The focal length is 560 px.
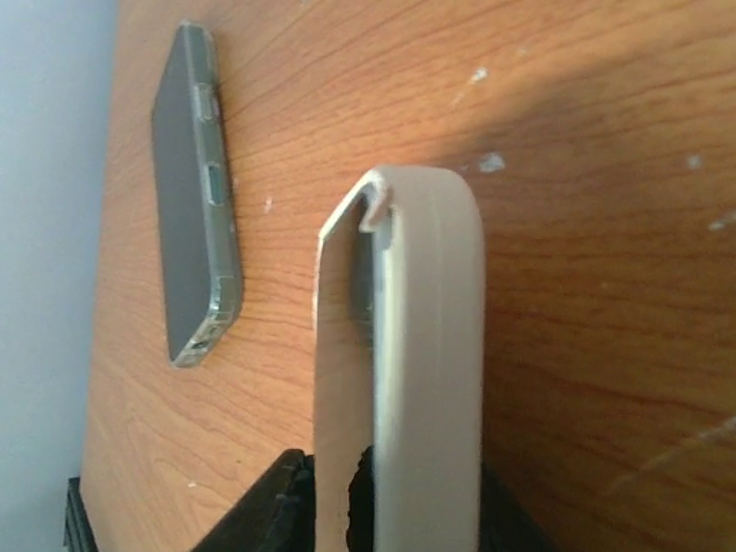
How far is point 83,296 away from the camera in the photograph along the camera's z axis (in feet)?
1.967

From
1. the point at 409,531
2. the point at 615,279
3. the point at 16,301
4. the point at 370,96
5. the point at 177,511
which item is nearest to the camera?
the point at 409,531

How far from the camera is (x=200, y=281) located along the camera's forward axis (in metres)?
0.211

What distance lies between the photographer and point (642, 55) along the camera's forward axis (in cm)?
7.9

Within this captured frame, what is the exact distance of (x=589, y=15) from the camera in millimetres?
87

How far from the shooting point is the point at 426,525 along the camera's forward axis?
60 mm

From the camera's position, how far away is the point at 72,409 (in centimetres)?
60.0

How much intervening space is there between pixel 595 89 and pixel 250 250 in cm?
14.0

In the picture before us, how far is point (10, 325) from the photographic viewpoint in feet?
1.851

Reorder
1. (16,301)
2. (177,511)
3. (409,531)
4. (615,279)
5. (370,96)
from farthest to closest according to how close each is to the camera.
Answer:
(16,301), (177,511), (370,96), (615,279), (409,531)

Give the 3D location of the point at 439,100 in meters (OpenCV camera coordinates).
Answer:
(0.015, -0.037, 0.117)

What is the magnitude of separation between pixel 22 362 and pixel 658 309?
64.0cm

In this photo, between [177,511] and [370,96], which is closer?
[370,96]

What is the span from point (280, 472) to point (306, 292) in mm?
83

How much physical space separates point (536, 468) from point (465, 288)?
0.044 metres

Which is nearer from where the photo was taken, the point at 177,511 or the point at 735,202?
the point at 735,202

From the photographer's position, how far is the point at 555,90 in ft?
0.300

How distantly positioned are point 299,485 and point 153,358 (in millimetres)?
253

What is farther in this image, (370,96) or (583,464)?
(370,96)

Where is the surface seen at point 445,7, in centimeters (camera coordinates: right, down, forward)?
(1.6, -5.6, 11.7)

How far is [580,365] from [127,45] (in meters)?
0.487

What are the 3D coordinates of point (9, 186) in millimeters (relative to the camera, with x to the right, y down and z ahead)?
(-358, -89, 557)

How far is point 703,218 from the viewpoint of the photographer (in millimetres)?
70
